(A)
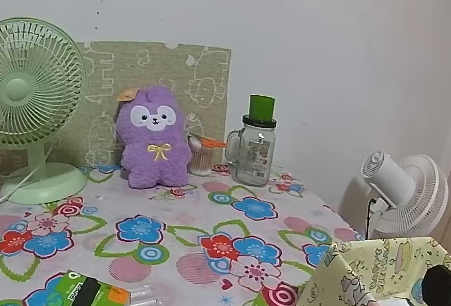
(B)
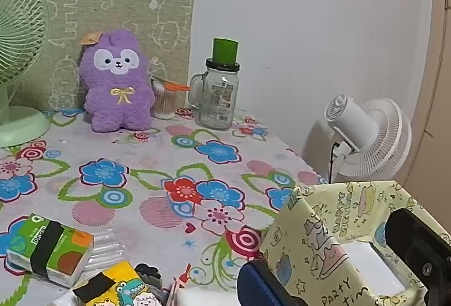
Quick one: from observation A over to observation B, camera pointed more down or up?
down
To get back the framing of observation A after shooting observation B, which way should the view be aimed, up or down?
up
